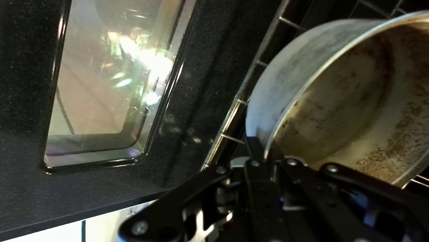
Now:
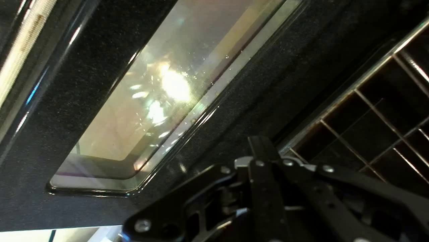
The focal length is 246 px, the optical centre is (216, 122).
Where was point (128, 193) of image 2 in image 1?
[135, 159]
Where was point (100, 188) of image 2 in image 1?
[102, 160]
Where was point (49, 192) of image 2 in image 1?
[48, 172]
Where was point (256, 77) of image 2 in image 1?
out of view
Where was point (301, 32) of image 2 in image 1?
out of view
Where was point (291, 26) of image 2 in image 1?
out of view
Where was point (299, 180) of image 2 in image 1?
on the gripper
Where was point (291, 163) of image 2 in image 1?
on the gripper
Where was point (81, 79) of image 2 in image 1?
[19, 16]
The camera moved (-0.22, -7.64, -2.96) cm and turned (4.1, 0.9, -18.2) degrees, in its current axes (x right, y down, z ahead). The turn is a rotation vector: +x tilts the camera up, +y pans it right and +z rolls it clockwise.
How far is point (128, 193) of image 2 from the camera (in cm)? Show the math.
Match in image 1: (135, 159)
Lens distortion: small
With the camera's turn undone = (135, 159) rotated by (-4.1, -0.9, 18.2) degrees = (120, 149)
Disparity in y = 149 - 193 = -44 px
Pixels from centre = 149 - 122 = 27 px
Depth = (focal length * move down - pixels from centre * move ahead) / disparity = (246 * (-7.64) - 27 * (-2.96)) / (-44) = (-1879.44 - (-79.92)) / (-44) = -1799.52 / (-44) = 40.9 cm
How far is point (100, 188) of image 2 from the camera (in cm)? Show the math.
Match in image 1: (102, 160)
Lens distortion: small
With the camera's turn undone = (102, 160) rotated by (-4.1, -0.9, 18.2) degrees = (87, 139)
Disparity in y = 139 - 188 = -49 px
Pixels from centre = 139 - 122 = 17 px
Depth = (focal length * move down - pixels from centre * move ahead) / disparity = (246 * (-7.64) - 17 * (-2.96)) / (-49) = (-1879.44 - (-50.32)) / (-49) = -1829.12 / (-49) = 37.3 cm
